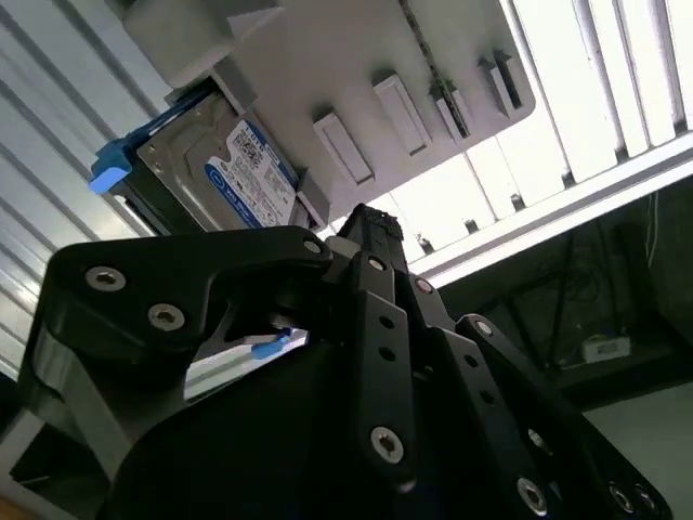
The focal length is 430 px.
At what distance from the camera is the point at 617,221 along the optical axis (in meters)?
1.213

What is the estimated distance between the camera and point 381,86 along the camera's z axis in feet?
0.901

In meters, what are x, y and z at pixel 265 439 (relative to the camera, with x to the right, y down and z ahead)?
(-0.012, 0.027, 0.065)

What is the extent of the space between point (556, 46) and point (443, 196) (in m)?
0.123

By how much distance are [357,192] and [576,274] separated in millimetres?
1205

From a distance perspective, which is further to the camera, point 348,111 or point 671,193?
point 671,193

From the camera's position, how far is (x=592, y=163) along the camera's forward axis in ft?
1.037

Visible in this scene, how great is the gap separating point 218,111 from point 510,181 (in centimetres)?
21.7

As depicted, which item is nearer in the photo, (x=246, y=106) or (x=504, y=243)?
(x=246, y=106)

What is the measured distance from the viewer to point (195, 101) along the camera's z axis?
231mm

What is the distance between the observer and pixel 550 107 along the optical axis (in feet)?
0.972

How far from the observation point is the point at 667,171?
317 mm

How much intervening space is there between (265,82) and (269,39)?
1.03 inches

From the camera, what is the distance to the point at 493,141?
0.311 m

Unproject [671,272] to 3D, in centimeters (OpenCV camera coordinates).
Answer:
(101.2, 4.5, 131.2)

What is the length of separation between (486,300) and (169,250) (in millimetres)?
1360

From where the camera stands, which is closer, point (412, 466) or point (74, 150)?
point (412, 466)

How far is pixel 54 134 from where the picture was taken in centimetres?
31.2

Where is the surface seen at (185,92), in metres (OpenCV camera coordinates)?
(-0.094, -0.098, 0.254)

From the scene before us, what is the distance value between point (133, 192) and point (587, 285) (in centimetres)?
142.9

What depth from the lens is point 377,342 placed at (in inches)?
3.32

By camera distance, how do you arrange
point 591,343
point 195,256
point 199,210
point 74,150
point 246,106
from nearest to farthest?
1. point 195,256
2. point 199,210
3. point 246,106
4. point 74,150
5. point 591,343

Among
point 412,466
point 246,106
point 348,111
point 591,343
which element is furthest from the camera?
point 591,343
